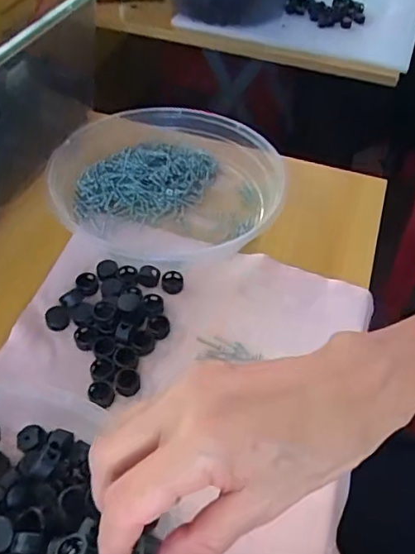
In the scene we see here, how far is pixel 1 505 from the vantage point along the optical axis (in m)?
0.283

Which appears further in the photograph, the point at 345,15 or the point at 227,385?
the point at 345,15

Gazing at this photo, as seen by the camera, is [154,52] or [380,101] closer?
[154,52]

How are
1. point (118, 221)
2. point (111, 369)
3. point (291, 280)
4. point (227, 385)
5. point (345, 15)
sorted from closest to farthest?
point (227, 385) < point (111, 369) < point (291, 280) < point (118, 221) < point (345, 15)

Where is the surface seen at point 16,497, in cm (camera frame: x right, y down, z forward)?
(-10.5, 12.0, 28.1)

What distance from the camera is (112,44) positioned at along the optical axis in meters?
0.868

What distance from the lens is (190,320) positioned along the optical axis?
1.284 feet

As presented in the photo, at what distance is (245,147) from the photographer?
50.8cm

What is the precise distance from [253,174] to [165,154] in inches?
3.39

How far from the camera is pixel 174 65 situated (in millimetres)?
893

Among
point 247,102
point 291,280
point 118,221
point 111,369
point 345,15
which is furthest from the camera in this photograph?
point 247,102

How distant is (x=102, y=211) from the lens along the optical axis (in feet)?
1.504

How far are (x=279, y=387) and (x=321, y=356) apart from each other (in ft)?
0.107

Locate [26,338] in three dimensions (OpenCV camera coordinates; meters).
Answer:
(-0.129, 0.044, 0.365)

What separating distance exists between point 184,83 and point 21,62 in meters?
0.596

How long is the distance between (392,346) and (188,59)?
2.440ft

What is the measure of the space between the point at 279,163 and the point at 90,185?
0.569ft

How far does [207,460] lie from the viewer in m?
0.202

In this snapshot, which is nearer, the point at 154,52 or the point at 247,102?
the point at 154,52

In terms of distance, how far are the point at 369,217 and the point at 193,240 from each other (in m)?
0.221

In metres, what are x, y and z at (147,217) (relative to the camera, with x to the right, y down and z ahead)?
(-0.054, -0.053, 0.457)

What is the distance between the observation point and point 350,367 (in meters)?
0.234

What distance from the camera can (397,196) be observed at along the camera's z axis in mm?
1192
